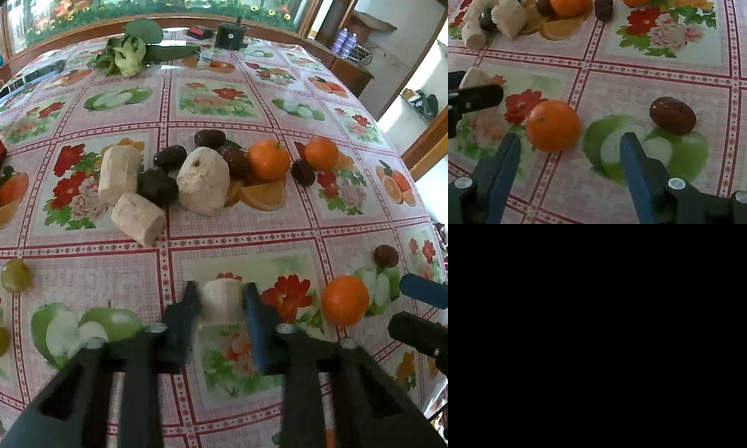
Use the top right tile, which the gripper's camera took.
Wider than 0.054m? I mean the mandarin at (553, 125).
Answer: Nope.
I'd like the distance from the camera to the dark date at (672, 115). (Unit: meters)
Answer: 0.135m.
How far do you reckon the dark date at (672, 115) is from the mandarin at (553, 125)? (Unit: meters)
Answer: 0.075m.
